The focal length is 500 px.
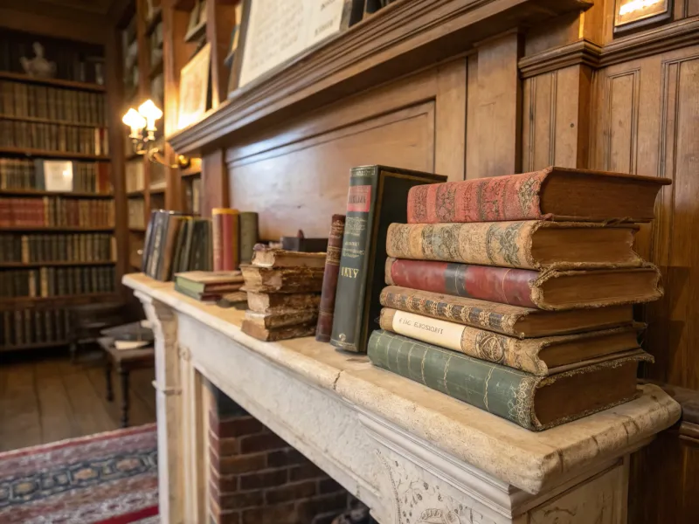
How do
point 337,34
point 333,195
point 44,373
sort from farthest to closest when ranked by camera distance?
point 44,373
point 333,195
point 337,34

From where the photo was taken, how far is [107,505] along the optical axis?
2211mm

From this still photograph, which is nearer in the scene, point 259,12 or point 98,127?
point 259,12

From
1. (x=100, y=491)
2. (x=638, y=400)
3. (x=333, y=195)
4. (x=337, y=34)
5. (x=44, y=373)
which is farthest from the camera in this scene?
(x=44, y=373)

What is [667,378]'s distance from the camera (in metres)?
0.69

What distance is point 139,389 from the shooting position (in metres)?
3.60

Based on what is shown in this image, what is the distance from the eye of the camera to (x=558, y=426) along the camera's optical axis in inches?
19.9

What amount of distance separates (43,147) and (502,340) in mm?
4746

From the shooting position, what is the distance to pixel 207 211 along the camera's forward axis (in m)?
2.14

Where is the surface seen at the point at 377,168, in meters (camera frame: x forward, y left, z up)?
(0.73, -0.04, 0.14)

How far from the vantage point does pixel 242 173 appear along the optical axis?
1.88m

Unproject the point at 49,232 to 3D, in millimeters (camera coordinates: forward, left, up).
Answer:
(4359, 2620, 255)

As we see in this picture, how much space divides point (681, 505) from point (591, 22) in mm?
683

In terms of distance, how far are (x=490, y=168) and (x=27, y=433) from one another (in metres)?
3.09

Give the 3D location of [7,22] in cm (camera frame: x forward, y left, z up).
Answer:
(389, 267, 187)

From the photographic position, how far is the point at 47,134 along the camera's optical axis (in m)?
4.25

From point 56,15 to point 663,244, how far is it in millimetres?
4933

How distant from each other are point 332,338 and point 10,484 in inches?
92.6

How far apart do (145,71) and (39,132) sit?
1.37 m

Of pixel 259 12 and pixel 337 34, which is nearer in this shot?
pixel 337 34

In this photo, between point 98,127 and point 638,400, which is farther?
point 98,127

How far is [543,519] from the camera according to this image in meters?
0.56

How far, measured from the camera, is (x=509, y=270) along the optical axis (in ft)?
1.70
